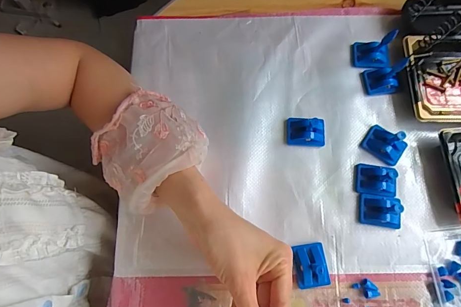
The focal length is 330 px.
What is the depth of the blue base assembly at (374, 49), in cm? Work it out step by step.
Edge pixels: (352, 66), (397, 30)
True span ~ 7.0 cm
Span in pixels = sqrt((397 - 352)**2 + (66 - 30)**2) = 58 px
Distance from the camera = focal length * true span / span in pixels = 330 * 7.0 / 58 = 39.8 cm
